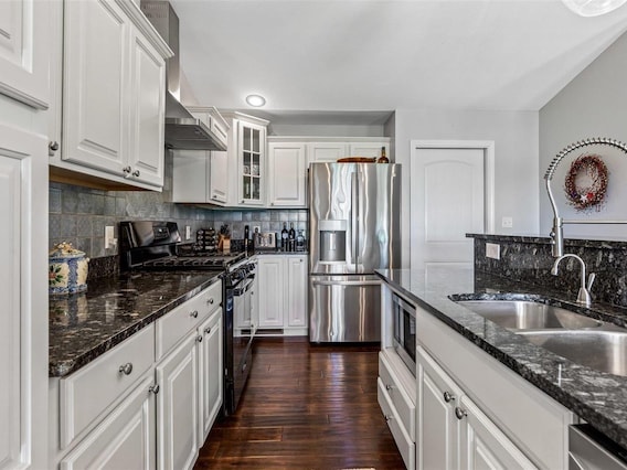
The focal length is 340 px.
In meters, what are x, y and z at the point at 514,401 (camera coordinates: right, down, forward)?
(0.43, 0.35, 0.71)

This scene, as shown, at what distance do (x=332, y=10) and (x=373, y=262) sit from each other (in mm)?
2198

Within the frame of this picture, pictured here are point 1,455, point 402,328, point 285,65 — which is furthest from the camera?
point 285,65

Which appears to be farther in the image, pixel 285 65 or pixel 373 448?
pixel 285 65

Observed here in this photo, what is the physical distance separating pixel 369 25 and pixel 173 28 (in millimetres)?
1495

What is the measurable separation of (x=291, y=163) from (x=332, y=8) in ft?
5.25

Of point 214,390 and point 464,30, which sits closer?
point 214,390

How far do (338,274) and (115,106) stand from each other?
2.49m

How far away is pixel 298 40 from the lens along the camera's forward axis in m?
2.82

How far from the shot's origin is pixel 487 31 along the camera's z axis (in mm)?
2778

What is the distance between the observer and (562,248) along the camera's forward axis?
1213 mm

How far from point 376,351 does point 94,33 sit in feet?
9.90

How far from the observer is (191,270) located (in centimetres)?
202

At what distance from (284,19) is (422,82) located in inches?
58.0

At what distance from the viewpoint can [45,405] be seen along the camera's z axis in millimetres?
623

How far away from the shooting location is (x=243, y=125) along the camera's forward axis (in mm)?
3544

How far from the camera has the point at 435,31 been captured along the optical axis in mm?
2764

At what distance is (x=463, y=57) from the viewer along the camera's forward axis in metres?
3.04

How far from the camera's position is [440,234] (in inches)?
148

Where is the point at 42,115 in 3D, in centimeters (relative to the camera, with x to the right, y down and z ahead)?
(-50, -22, 63)

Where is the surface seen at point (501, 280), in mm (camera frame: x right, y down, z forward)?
(976, 238, 1735)

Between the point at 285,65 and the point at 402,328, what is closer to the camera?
the point at 402,328

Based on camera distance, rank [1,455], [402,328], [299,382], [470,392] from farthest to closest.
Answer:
[299,382] → [402,328] → [470,392] → [1,455]
